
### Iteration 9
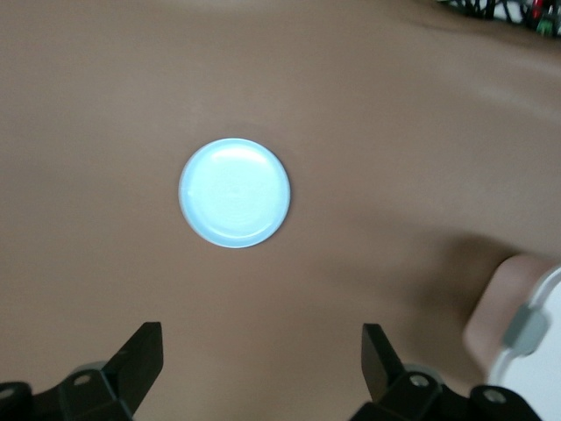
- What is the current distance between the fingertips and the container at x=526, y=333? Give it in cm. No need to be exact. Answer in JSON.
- {"value_cm": 43}

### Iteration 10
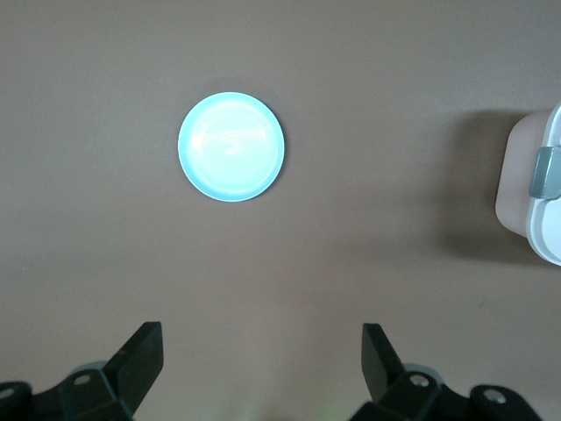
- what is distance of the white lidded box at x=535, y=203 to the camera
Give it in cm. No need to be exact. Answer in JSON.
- {"value_cm": 43}

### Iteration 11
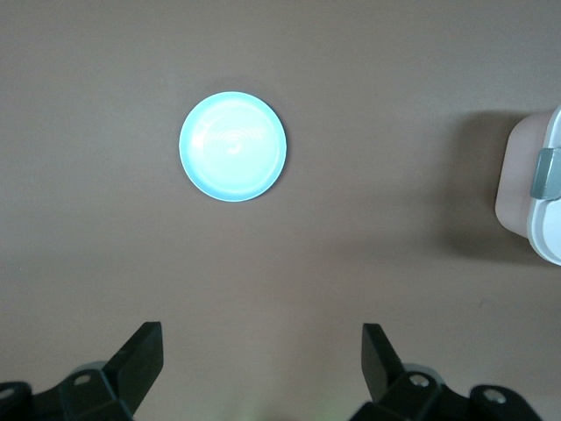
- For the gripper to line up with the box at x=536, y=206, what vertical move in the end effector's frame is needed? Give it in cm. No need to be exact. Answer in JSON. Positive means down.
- {"down_cm": -5}
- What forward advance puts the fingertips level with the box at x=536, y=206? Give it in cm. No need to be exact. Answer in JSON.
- {"value_cm": 28}
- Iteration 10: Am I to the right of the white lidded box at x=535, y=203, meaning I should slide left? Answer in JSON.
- {"value": false}
